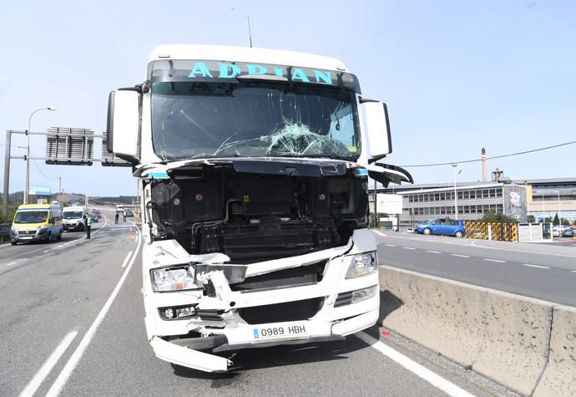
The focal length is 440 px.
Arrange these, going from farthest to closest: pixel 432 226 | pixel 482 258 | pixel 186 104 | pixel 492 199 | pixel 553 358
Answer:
pixel 492 199 > pixel 432 226 > pixel 482 258 > pixel 186 104 > pixel 553 358

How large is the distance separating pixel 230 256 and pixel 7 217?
3481cm

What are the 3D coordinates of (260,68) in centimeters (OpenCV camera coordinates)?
(-32, -150, 507)

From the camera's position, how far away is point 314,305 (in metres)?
4.27

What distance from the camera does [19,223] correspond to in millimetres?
25422

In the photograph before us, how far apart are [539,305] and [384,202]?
45.8m

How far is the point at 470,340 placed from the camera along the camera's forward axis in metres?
4.15

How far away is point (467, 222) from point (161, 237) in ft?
140

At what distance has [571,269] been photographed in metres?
13.5

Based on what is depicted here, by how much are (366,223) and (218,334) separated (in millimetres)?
2073

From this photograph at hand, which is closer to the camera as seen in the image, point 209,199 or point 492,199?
point 209,199

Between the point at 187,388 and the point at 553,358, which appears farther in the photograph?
the point at 187,388

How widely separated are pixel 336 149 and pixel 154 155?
2005mm

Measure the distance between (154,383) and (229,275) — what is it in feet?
4.08

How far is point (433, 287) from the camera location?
4.89m

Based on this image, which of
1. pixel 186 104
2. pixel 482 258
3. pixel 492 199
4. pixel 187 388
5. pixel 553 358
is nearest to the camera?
pixel 553 358

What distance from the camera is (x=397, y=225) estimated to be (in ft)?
174

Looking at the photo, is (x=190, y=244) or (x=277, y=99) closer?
(x=190, y=244)

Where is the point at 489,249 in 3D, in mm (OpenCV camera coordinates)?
(9964, 2517, 21547)

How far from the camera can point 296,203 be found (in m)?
4.78

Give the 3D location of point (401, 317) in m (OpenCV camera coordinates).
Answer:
(1.43, 1.50, 5.50)

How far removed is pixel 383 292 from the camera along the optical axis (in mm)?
6281

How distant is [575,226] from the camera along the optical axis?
75.8 metres
